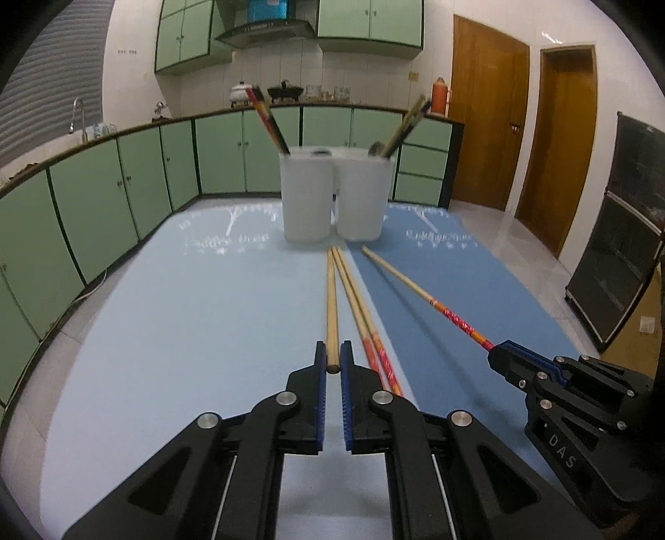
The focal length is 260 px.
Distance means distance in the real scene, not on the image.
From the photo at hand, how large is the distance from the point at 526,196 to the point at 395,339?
2.852 m

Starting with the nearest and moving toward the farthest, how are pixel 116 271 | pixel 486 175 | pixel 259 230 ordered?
pixel 259 230 < pixel 116 271 < pixel 486 175

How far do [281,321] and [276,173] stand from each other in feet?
6.222

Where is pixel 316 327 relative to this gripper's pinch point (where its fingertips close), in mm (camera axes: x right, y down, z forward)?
(-15, 6, 99)

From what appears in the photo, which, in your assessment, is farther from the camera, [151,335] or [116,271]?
[116,271]

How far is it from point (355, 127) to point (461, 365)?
5.976 feet

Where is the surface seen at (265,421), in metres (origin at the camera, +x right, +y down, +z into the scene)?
(-0.018, 0.038, 0.060)

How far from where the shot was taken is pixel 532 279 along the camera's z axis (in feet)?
4.098

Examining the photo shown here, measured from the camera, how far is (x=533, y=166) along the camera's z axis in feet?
5.909

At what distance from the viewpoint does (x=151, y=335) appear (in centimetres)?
20.2

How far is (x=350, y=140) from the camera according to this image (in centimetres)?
164.5

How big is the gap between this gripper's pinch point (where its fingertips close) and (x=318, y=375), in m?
0.046

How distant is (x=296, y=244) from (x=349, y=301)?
135mm

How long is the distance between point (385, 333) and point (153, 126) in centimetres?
190.9

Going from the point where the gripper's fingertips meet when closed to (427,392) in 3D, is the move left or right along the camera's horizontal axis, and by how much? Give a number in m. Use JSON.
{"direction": "right", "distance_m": 0.075}

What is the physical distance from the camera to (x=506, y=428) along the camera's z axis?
143 mm

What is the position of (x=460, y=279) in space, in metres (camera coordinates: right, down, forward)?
(0.165, -0.004, 0.302)

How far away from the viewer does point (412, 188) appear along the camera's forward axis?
1.814m

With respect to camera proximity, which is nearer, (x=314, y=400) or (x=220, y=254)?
(x=314, y=400)

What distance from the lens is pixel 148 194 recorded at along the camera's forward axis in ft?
4.227

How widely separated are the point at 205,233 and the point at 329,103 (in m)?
1.653

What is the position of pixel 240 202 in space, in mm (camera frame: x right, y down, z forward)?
(-750, -647, 1905)

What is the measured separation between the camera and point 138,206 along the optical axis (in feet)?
3.993

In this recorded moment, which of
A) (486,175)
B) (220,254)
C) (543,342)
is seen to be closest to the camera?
(543,342)

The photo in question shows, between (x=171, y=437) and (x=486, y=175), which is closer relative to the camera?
(x=171, y=437)

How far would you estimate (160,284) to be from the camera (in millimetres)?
264

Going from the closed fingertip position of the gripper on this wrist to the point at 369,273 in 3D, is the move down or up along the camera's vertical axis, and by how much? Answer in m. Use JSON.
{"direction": "up", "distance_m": 0.045}
